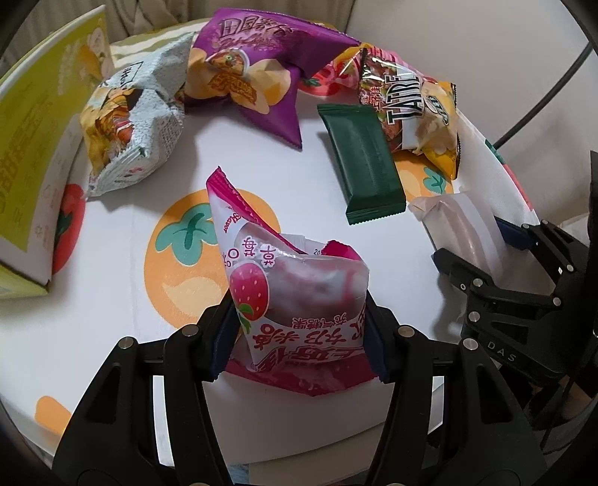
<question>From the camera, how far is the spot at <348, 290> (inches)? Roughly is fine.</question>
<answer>3 inches</answer>
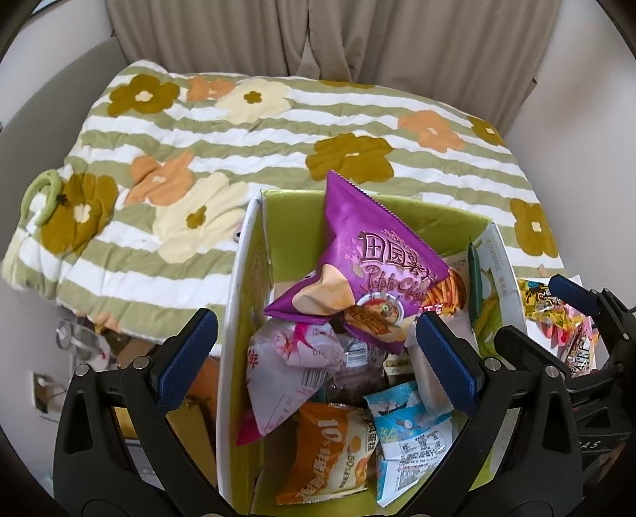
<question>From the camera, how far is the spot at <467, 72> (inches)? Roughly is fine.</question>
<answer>31 inches</answer>
